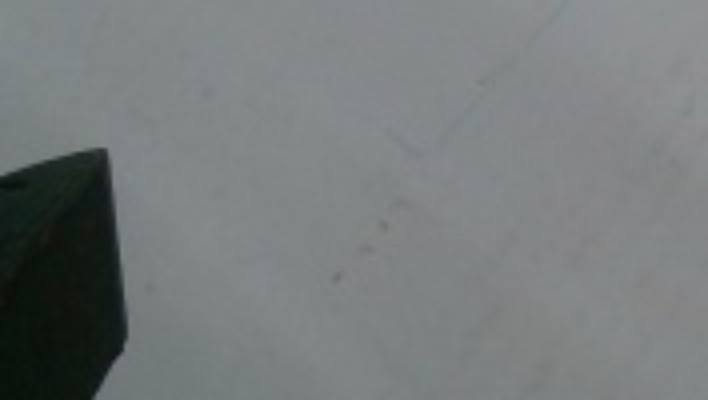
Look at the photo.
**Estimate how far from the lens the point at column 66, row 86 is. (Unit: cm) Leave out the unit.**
29.2

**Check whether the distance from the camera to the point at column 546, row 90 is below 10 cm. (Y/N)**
N

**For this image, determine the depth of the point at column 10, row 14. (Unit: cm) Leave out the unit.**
30.1

